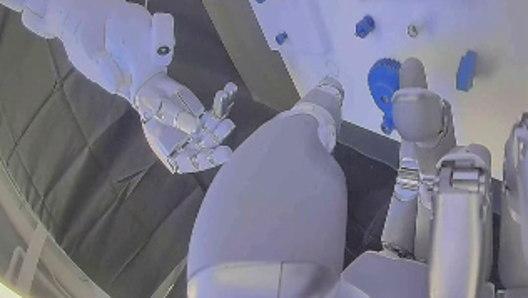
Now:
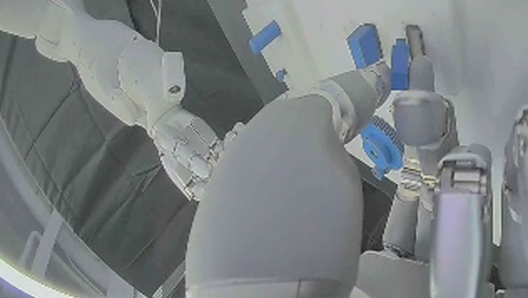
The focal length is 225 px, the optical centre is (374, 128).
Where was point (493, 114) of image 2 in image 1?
[514, 14]
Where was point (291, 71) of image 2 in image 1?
[293, 31]
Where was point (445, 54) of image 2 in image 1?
out of view
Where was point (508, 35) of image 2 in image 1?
out of view
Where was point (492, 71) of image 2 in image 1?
out of view
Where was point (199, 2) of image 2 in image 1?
out of view
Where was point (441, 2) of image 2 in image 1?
out of view
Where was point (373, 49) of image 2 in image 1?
out of view
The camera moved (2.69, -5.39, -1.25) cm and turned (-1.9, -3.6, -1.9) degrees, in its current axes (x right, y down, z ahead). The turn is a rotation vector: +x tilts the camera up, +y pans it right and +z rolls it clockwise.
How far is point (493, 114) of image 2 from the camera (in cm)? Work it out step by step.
Same point in image 1: (514, 14)
Lens distortion: too large to triangulate
Depth by eye ~ 12.9 cm
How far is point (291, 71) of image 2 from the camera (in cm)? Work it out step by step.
Same point in image 1: (293, 31)
Lens distortion: too large to triangulate
Depth by eye ~ 29.5 cm
